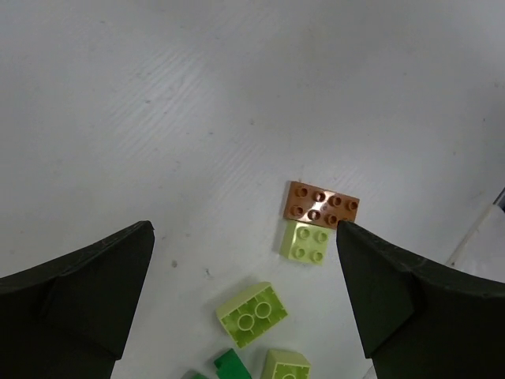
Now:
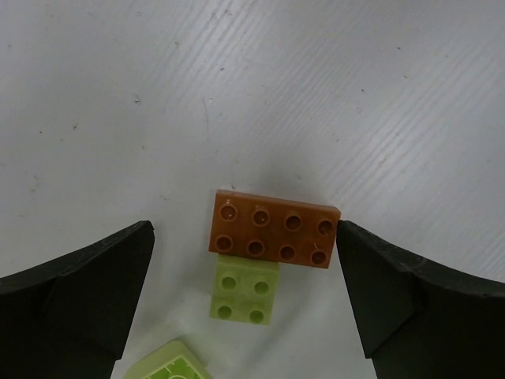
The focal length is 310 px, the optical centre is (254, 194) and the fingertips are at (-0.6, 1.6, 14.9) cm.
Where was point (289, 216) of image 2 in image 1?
[335, 197]
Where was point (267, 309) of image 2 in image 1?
[324, 252]
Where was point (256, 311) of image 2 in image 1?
[318, 253]
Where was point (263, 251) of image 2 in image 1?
[320, 217]
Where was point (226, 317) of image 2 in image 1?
[301, 256]
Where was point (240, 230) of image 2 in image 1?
[308, 203]
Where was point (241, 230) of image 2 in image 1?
[309, 203]
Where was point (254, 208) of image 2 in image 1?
[317, 191]
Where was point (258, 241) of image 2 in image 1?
[318, 211]
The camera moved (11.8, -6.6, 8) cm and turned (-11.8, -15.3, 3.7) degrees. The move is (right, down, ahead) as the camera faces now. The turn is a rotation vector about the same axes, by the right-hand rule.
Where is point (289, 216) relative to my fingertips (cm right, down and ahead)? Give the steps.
In image 1: (335, 197)
Lens distortion: small
Without the rotation = (335, 197) rotated by (11.8, 15.3, -3.7) degrees = (434, 119)
Parallax in x = 434 − 289 = 145 px
Pixels from centre = 434 − 254 = 180 px
Depth = (focal length × move right − pixels from centre × move ahead) / parallax = (310 × 11.8 − 180 × 8) / 145 = (3658 − 1440) / 145 = 2218 / 145 = 15.3 cm
Right of the camera = (x − centre x) × depth / focal length = (289 − 254) × 15.3 / 310 = 1.7 cm
Down from the camera = (y − centre y) × depth / focal length = (216 − 194) × 15.3 / 310 = 1.1 cm
From the fingertips = (right, down, depth) − fingertips = (1.7, 1.1, 15.3) − (-0.6, 1.6, 14.9) = (2.3, -0.5, 0.4) cm
Would the fingertips close on that exact spot? maybe
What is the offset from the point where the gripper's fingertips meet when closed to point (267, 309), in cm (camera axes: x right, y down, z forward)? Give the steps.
In image 1: (324, 252)
Lens distortion: small
Without the rotation = (324, 252) rotated by (11.8, 15.3, -3.7) degrees = (419, 182)
Parallax in x = 419 − 267 = 152 px
Pixels from centre = 419 − 254 = 165 px
Depth = (focal length × move right − pixels from centre × move ahead) / parallax = (310 × 11.8 − 165 × 8) / 152 = (3658 − 1320) / 152 = 2338 / 152 = 15.4 cm
Right of the camera = (x − centre x) × depth / focal length = (267 − 254) × 15.4 / 310 = 0.6 cm
Down from the camera = (y − centre y) × depth / focal length = (309 − 194) × 15.4 / 310 = 5.7 cm
From the fingertips = (right, down, depth) − fingertips = (0.6, 5.7, 15.4) − (-0.6, 1.6, 14.9) = (1.2, 4.1, 0.5) cm
Would the fingertips close on that exact spot? no
